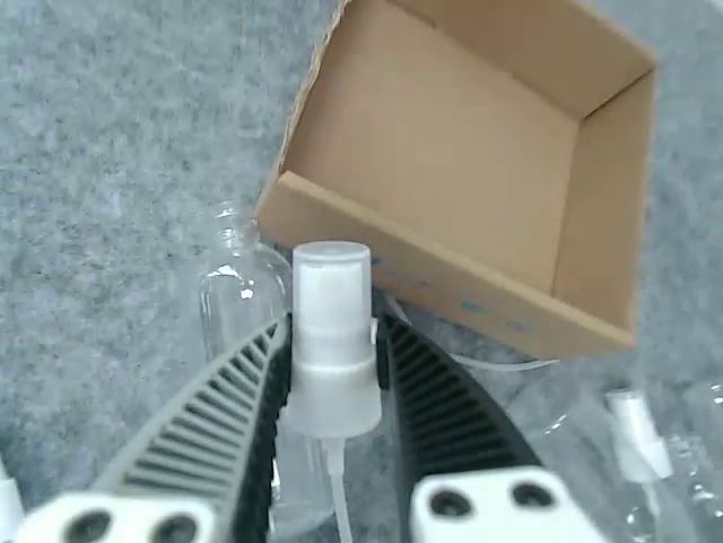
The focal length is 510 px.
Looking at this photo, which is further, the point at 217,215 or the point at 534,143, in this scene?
the point at 534,143

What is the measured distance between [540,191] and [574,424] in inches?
4.24

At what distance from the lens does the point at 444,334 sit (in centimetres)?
21.4

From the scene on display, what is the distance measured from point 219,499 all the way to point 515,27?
0.246 metres

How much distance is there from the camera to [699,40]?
0.300 m

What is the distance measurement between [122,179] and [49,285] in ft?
0.147

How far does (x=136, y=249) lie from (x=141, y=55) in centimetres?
7.7

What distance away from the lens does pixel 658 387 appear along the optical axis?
9.49 inches

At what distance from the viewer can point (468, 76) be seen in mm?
243

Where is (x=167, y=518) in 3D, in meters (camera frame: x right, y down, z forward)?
(-0.027, 0.034, 0.071)

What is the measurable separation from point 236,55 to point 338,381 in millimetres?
150

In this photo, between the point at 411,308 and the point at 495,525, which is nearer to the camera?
the point at 495,525

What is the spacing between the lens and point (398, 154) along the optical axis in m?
0.225

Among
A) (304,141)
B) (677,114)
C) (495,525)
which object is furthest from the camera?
(677,114)

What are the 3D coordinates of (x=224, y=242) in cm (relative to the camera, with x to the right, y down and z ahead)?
(-5.2, -1.3, 19.2)

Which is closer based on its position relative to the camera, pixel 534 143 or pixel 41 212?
pixel 41 212

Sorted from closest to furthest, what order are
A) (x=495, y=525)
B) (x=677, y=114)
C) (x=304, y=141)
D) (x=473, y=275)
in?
1. (x=495, y=525)
2. (x=473, y=275)
3. (x=304, y=141)
4. (x=677, y=114)

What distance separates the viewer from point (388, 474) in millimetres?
192

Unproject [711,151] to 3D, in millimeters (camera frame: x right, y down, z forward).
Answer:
(195, -71, 284)

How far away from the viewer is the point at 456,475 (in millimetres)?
80

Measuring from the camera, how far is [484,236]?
0.751 ft

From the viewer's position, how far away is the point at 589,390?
0.748ft

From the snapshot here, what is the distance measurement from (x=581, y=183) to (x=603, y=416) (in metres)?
0.110
